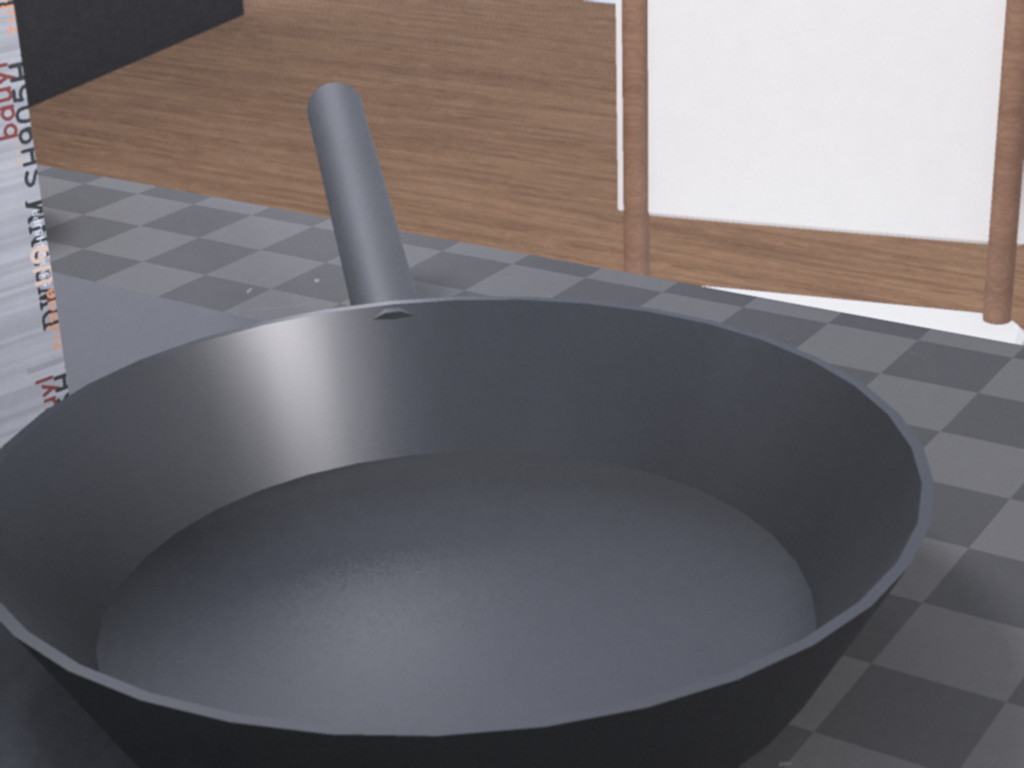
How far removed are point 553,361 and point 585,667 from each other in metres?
0.138

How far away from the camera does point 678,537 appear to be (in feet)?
1.660

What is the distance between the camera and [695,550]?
499 millimetres

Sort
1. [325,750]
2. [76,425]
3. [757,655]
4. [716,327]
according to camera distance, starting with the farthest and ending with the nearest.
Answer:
[716,327], [76,425], [757,655], [325,750]

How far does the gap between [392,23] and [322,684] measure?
5.082 m

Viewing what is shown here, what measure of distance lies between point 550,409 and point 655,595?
0.099 meters

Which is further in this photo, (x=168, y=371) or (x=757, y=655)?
(x=168, y=371)

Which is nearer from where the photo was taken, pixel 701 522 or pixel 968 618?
pixel 968 618

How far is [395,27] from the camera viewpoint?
5.334 meters

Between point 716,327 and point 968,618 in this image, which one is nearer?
point 968,618

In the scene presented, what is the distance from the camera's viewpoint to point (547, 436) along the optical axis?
0.559 m

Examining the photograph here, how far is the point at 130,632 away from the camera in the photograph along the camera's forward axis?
18.46 inches

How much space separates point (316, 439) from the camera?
553mm

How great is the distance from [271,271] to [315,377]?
0.187 meters

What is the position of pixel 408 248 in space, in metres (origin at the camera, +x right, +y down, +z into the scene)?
(-0.043, -0.056, 0.755)

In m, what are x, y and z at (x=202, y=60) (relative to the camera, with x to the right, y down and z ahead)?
(-0.856, -0.895, 5.027)

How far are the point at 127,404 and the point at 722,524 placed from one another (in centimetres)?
17.3

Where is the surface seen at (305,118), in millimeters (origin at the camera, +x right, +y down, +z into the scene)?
(-503, -646, 4422)

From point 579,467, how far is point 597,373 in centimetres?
3.0

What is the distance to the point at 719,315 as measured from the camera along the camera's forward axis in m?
0.674

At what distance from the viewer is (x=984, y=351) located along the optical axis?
63.4 cm

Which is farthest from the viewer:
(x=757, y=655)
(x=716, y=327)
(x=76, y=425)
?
(x=716, y=327)

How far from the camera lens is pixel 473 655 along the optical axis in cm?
45.3
